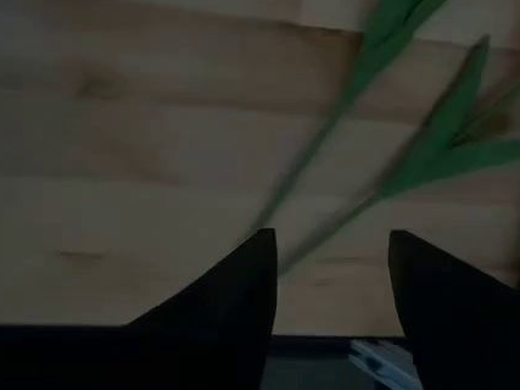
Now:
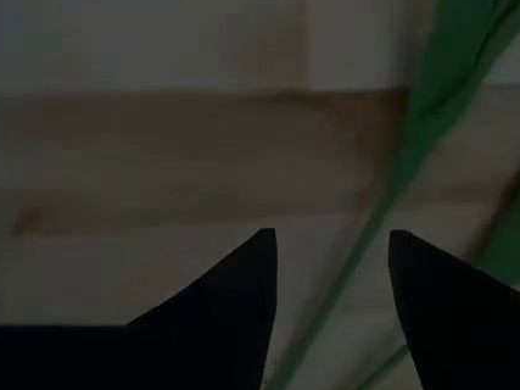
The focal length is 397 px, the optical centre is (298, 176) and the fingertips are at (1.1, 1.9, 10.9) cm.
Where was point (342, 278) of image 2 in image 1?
[302, 166]
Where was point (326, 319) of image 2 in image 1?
[288, 196]
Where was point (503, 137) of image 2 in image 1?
[425, 79]
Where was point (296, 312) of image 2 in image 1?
[271, 185]
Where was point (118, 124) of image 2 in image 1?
[163, 26]
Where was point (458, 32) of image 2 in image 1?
out of view
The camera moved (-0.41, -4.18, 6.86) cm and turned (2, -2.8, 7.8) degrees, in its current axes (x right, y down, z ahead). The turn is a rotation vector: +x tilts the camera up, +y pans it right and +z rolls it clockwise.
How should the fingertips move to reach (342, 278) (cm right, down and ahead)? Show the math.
Same point in image 1: (302, 166)
Lens distortion: small
Without the rotation = (302, 166) rotated by (-2, 2.8, -7.8) degrees = (321, 178)
Disparity in y = 178 − 278 = -100 px
Pixels from centre = 178 − 176 = 2 px
Depth = (focal length × move down − pixels from centre × move ahead) / disparity = (397 × (-4.18) − 2 × 6.86) / (-100) = (-1659.46 − 13.72) / (-100) = -1673.18 / (-100) = 16.7 cm
Right of the camera = (x − centre x) × depth / focal length = (342 − 298) × 16.7 / 397 = 1.9 cm
Down from the camera = (y − centre y) × depth / focal length = (278 − 176) × 16.7 / 397 = 4.3 cm
From the fingertips = (right, down, depth) − fingertips = (1.9, 4.3, 16.7) − (1.1, 1.9, 10.9) = (0.8, 2.4, 5.8) cm
Is that point where the fingertips would close? no
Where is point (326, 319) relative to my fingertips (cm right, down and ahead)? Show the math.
Same point in image 1: (288, 196)
Lens distortion: small
Without the rotation = (288, 196) rotated by (-2, 2.8, -7.8) degrees = (311, 210)
Disparity in y = 210 − 319 = -109 px
Pixels from centre = 210 − 176 = 34 px
Depth = (focal length × move down − pixels from centre × move ahead) / disparity = (397 × (-4.18) − 34 × 6.86) / (-109) = (-1659.46 − 233.24) / (-109) = -1892.7 / (-109) = 17.4 cm
Right of the camera = (x − centre x) × depth / focal length = (326 − 298) × 17.4 / 397 = 1.2 cm
Down from the camera = (y − centre y) × depth / focal length = (319 − 176) × 17.4 / 397 = 6.3 cm
From the fingertips = (right, down, depth) − fingertips = (1.2, 6.3, 17.4) − (1.1, 1.9, 10.9) = (0.1, 4.4, 6.5) cm
Is that point where the fingertips would close? no
